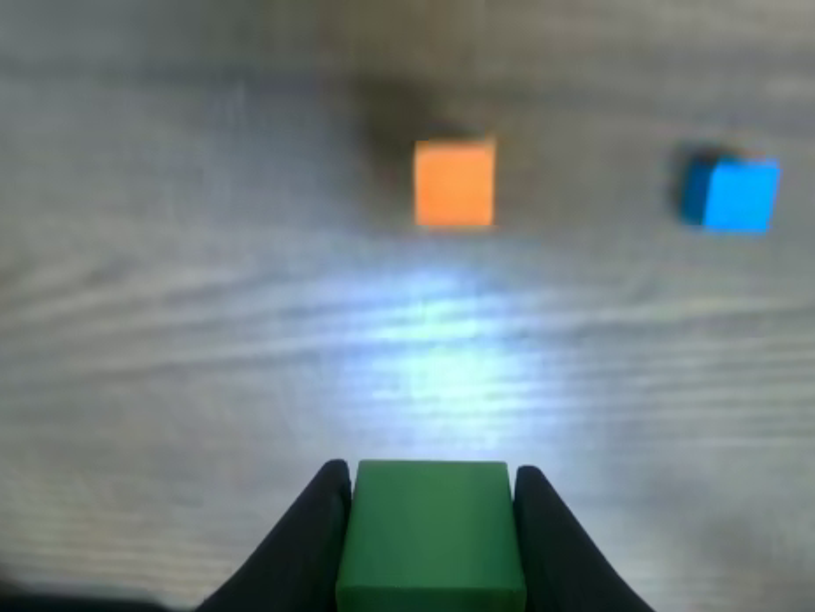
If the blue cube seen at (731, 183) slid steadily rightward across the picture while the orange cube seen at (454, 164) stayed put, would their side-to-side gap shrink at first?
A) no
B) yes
A)
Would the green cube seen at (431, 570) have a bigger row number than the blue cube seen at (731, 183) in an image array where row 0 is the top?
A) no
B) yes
B)
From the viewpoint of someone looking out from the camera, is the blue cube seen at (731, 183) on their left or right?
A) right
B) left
A)
